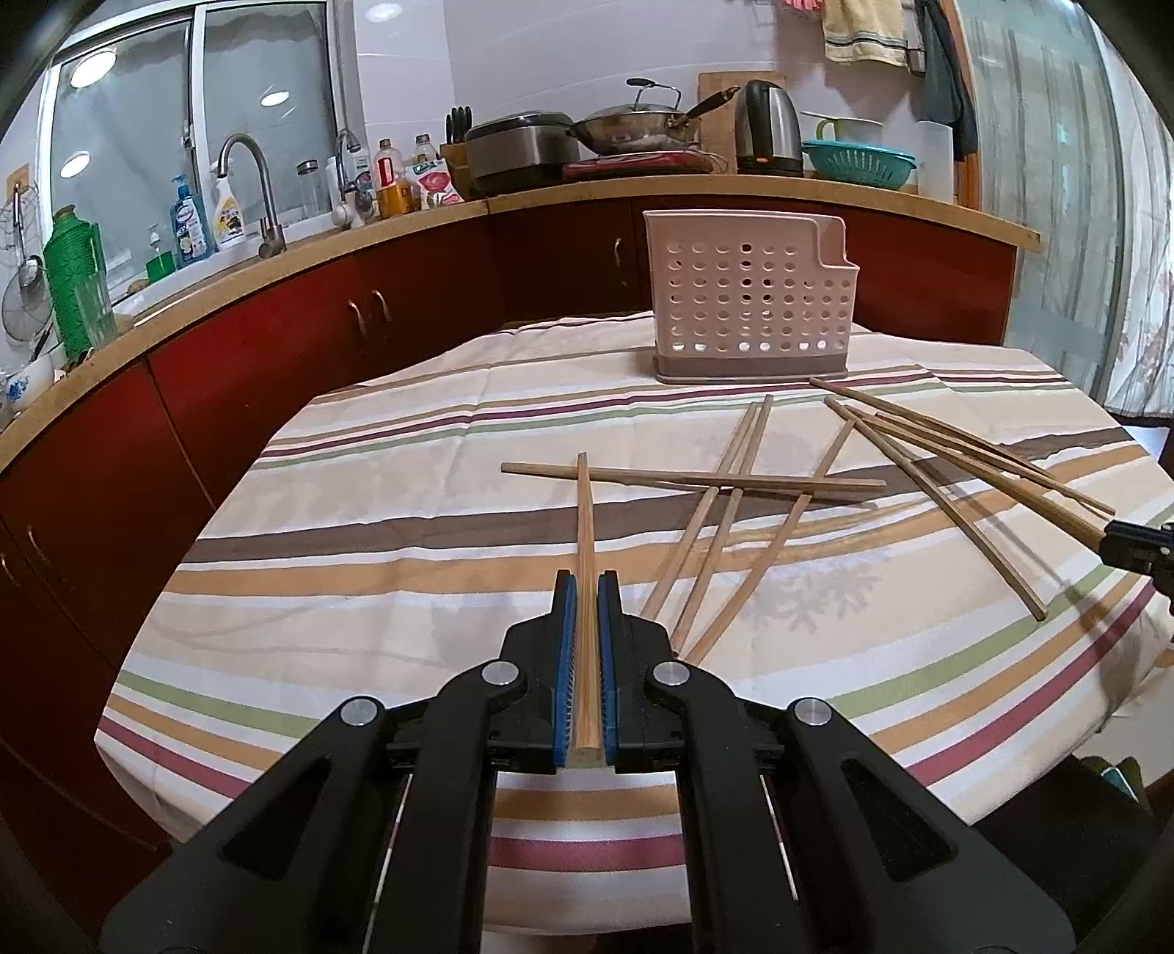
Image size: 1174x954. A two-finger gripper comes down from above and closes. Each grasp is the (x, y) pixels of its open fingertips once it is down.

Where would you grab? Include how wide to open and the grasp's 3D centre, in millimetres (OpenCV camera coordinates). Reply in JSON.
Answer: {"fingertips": [[755, 469], [755, 506]], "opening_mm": 35, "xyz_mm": [98, 8, 254]}

